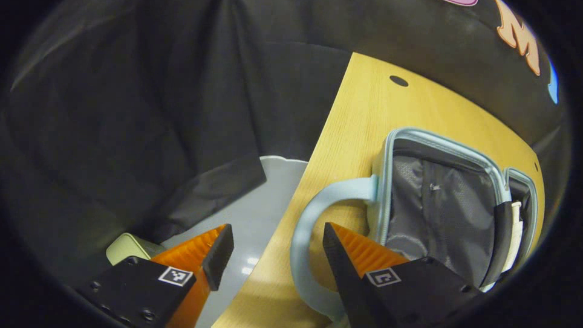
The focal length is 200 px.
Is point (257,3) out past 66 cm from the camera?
nope
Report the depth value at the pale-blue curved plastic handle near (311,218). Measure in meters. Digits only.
0.162
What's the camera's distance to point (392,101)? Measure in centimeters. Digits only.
34.1
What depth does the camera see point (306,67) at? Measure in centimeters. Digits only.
56.0
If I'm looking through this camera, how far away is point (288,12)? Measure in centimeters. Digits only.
38.4
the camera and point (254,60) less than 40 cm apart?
nope
